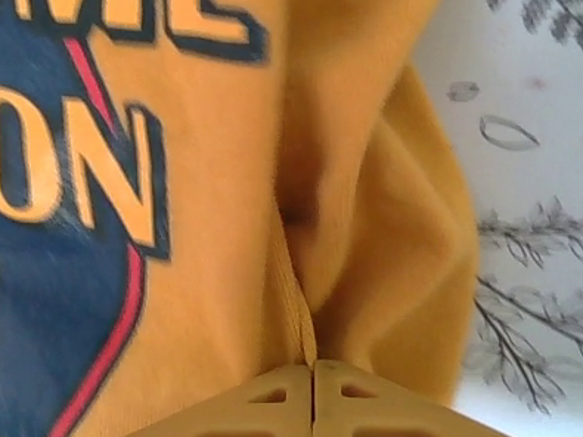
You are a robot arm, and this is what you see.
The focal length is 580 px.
the t-shirt at [353, 185] depth value (millimeters): 87
direct distance the surface at [288, 18]–the t-shirt at [353, 185] (millimeters): 26
the surface at [387, 28] camera distance (millimeters): 80
the surface at [354, 53] to the surface at [223, 362] dist (millimeters): 52
estimated depth of the surface at [354, 53] (millimeters): 80
distance between the surface at [499, 306] and the surface at [387, 28] (millimeters): 49
the surface at [452, 87] z-depth (millimeters): 88
